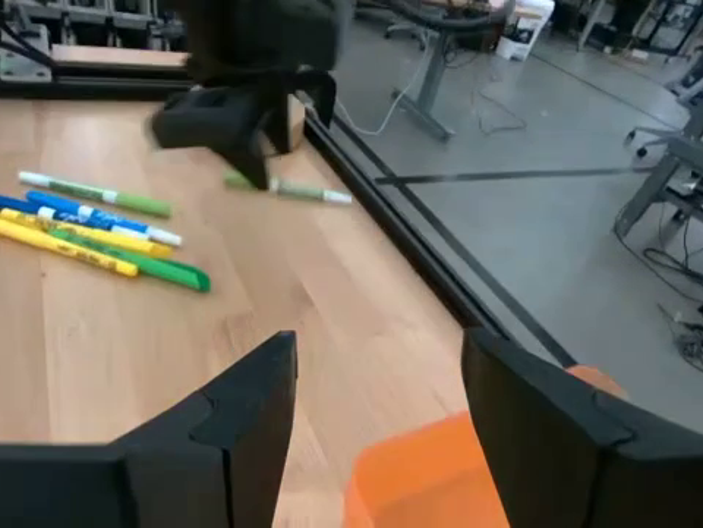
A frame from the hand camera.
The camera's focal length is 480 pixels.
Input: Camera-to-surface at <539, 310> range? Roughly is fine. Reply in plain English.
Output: The z-distance from the camera to the surface at <539, 310> is 181 cm.
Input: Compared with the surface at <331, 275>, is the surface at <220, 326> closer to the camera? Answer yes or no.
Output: Yes
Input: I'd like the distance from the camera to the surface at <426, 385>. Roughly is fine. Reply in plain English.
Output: The surface at <426, 385> lies at roughly 34 cm from the camera.
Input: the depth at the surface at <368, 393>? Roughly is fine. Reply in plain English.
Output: The surface at <368, 393> is at a depth of 32 cm.
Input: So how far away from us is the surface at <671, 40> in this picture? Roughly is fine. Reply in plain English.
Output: The surface at <671, 40> sits 530 cm from the camera.
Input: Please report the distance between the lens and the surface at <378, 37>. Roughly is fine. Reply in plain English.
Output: The range from the camera to the surface at <378, 37> is 422 cm.
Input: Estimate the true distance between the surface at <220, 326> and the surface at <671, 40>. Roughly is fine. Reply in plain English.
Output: The distance of the surface at <220, 326> from the surface at <671, 40> is about 661 cm.
